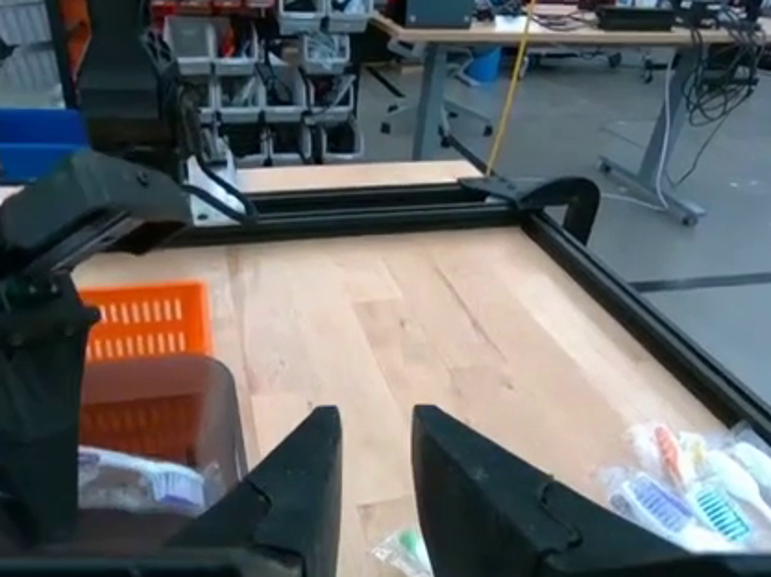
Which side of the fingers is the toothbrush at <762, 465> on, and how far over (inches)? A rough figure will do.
10 right
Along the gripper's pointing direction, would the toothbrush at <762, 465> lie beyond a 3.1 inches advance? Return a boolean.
True
